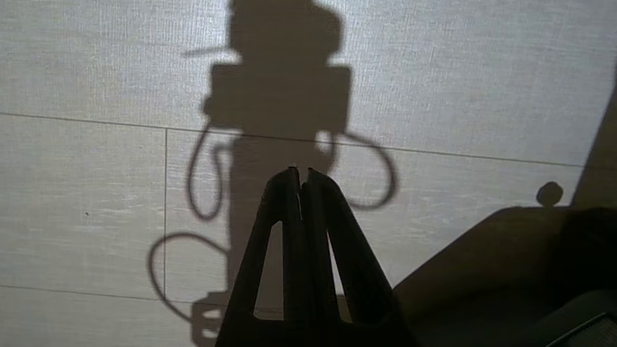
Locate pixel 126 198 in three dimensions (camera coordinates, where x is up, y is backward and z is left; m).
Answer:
(-0.025, -0.450, 0.186)

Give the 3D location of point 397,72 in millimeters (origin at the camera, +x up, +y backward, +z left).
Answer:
(92, -439, -79)

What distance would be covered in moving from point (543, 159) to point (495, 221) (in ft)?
0.24

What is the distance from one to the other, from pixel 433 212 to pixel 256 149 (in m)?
0.19

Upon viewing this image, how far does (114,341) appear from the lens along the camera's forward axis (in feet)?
1.65

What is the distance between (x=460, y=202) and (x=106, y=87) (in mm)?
366

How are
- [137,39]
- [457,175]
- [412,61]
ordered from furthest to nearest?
[457,175] → [412,61] → [137,39]

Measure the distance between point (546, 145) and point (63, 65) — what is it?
46.6 centimetres

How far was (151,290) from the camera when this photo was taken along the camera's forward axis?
0.48 m

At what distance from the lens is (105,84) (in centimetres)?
41.6

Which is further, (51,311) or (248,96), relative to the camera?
(51,311)

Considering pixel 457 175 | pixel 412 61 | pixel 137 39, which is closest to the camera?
pixel 137 39

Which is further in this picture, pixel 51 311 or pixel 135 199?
pixel 51 311

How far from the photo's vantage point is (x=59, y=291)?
47.9 centimetres

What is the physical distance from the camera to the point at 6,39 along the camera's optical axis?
396 mm

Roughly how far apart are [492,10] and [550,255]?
0.26 m

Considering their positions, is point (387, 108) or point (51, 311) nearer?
point (387, 108)

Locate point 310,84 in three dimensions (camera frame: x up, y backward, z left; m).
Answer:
(0.082, -0.434, -0.001)

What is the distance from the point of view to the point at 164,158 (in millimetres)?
442

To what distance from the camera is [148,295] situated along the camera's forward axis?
48.7cm

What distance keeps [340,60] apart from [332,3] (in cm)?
4.9

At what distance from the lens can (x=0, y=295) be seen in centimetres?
47.5

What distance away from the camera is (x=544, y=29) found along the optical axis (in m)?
0.44
